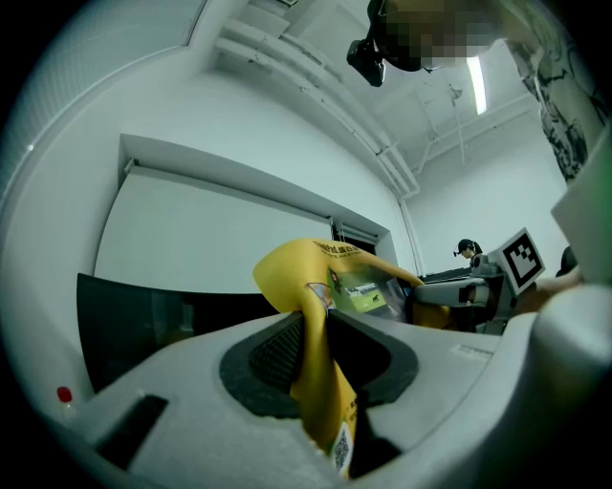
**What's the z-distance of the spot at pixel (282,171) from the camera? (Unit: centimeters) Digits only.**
72.6

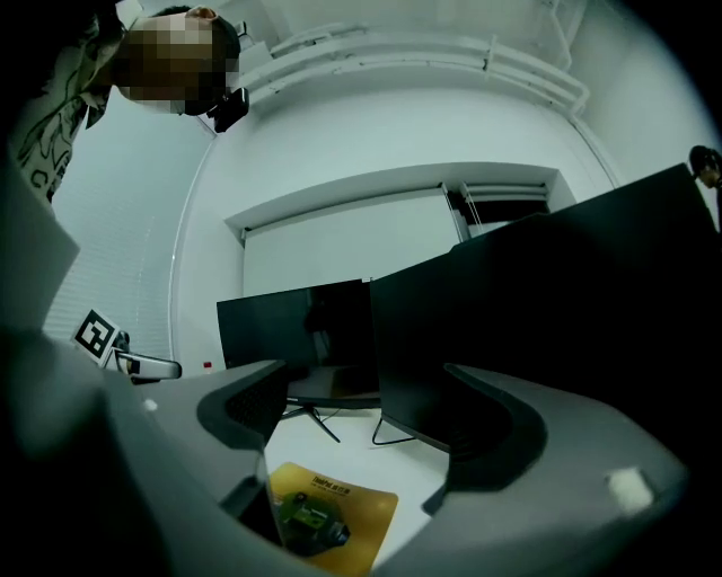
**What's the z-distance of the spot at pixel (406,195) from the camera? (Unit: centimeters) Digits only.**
84.1

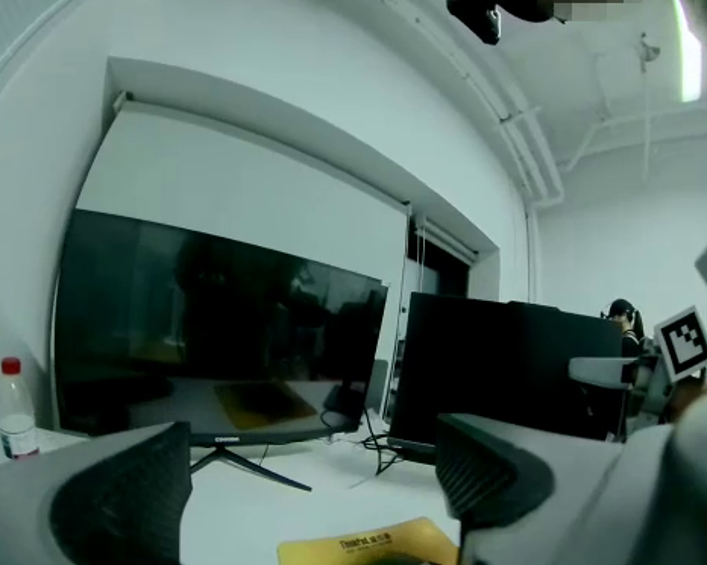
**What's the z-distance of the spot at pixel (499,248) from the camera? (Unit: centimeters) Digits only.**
154.9

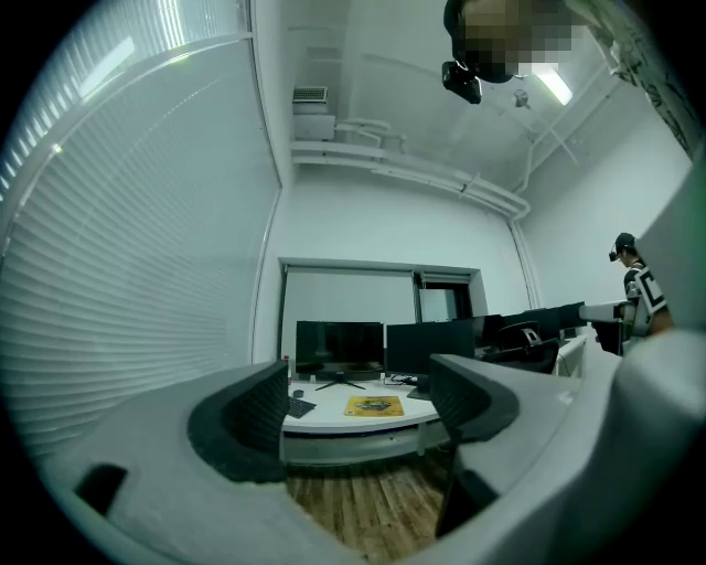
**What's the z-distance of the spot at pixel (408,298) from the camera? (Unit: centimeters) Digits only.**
159.8

